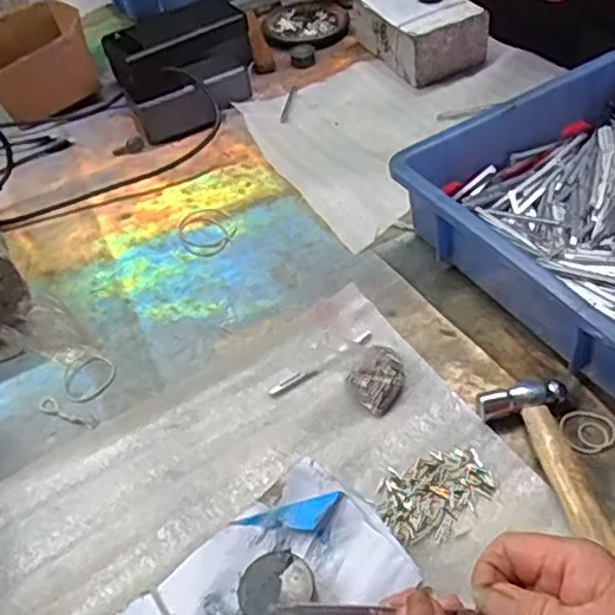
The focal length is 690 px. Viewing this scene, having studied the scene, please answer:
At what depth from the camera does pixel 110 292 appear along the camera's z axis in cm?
59.6

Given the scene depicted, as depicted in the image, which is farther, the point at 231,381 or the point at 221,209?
the point at 221,209

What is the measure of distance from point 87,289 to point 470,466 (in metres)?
0.35

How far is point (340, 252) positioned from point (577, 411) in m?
0.24

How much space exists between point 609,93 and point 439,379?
0.34m

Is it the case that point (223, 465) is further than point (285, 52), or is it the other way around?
point (285, 52)

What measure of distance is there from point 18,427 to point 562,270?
41.2cm

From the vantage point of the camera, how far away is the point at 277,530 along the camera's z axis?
15.29 inches

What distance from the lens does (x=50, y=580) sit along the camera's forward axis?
42.0 cm

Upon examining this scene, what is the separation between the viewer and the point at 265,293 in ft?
1.90

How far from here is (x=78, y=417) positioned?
1.684 feet

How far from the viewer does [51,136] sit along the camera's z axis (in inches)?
30.10

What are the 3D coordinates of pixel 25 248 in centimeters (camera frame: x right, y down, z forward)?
(-25.9, -5.5, 65.6)

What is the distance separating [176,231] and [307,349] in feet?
0.76

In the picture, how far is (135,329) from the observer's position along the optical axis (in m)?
0.57

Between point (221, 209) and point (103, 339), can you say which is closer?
point (103, 339)

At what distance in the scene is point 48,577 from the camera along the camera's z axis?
1.380ft

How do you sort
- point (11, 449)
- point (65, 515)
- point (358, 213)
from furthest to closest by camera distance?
point (358, 213), point (11, 449), point (65, 515)

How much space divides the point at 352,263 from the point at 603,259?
7.97 inches

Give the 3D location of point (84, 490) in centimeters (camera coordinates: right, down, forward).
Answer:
(-14.2, 11.7, 45.5)

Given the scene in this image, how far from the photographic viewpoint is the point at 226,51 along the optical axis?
765 millimetres

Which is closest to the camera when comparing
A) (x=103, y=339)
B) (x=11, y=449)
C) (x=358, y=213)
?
(x=11, y=449)

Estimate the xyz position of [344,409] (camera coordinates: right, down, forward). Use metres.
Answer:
(0.026, 0.072, 0.488)
